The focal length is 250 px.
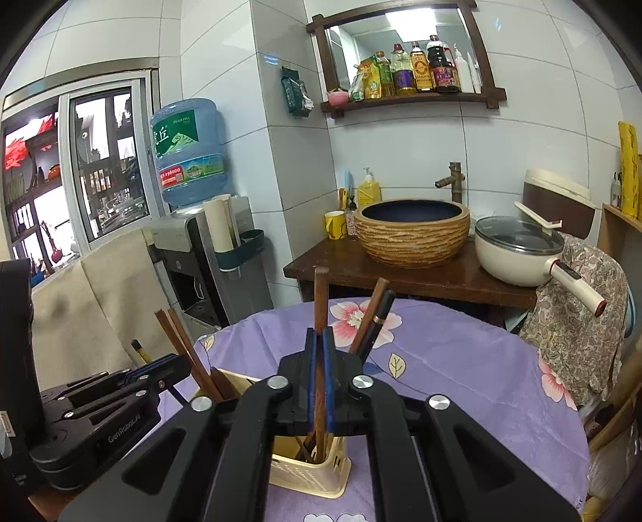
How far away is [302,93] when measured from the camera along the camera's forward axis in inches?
28.57

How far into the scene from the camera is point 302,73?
0.784 metres

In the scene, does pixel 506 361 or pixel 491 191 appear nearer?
pixel 506 361

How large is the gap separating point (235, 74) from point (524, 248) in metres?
1.047

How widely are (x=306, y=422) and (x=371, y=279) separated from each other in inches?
24.69

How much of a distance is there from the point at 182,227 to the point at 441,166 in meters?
0.965

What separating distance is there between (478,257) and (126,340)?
1.295 metres

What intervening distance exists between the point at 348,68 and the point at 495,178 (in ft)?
2.557

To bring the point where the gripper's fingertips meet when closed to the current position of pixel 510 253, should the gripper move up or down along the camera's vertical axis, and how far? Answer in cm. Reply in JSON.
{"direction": "up", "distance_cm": 7.7}

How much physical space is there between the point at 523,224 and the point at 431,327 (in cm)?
44.9

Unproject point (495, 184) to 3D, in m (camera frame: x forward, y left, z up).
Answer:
(0.745, -0.686, 0.340)

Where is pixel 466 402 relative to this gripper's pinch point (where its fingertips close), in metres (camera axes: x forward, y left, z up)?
(0.146, -0.212, -0.154)

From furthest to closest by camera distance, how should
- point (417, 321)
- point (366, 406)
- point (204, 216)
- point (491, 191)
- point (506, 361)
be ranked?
point (491, 191)
point (204, 216)
point (417, 321)
point (506, 361)
point (366, 406)

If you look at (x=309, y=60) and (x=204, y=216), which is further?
(x=309, y=60)

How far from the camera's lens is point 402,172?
932 mm

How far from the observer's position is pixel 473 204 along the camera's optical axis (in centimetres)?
83.1

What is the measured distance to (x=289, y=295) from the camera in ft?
3.266

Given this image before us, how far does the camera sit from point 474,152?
29.06 inches

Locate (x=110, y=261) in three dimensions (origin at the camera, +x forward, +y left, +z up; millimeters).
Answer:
(692, 811, 38)

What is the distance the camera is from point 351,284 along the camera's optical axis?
28.30 inches

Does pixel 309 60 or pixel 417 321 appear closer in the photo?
pixel 417 321

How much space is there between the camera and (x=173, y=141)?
62.2 centimetres

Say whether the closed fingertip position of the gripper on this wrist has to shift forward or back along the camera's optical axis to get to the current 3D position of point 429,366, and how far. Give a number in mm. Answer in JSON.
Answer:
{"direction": "forward", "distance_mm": 230}

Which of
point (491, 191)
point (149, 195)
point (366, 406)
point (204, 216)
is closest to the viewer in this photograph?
point (366, 406)

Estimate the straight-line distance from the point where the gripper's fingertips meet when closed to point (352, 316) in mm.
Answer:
403

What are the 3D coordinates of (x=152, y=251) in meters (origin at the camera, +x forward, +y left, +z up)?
(0.853, 0.701, 0.080)

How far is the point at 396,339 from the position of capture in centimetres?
43.9
